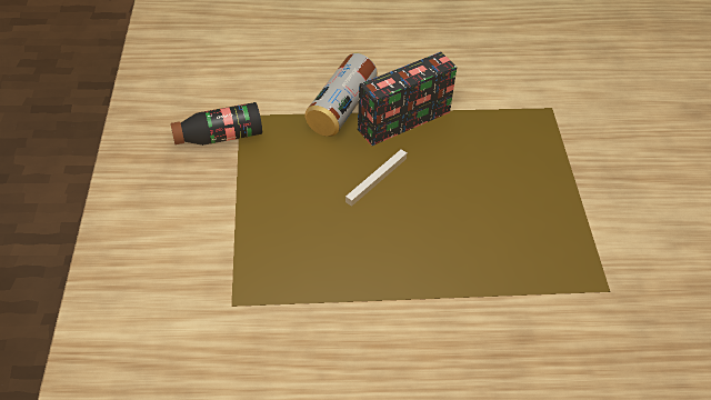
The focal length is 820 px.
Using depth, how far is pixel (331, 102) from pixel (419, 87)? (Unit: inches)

5

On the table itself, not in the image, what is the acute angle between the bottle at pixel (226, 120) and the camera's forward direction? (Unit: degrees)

72

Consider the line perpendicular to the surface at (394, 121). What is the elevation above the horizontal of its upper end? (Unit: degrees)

0

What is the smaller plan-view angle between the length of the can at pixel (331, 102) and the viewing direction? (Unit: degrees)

24

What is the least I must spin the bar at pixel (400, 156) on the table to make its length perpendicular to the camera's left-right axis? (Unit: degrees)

39

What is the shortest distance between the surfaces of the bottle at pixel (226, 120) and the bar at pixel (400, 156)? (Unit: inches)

6

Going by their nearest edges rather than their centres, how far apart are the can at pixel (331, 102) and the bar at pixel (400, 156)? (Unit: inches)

3

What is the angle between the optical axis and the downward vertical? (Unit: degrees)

40

